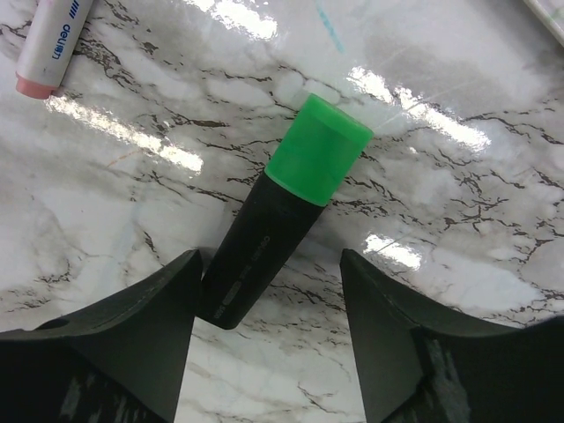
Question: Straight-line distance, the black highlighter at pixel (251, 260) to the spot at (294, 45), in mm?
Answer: 79

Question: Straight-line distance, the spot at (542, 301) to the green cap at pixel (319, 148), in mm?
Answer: 132

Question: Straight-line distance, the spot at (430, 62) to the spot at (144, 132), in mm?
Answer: 108

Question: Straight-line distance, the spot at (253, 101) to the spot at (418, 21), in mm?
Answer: 63

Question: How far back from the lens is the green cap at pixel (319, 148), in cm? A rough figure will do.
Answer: 12

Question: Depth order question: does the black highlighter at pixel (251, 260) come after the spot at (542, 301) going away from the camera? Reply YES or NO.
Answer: NO

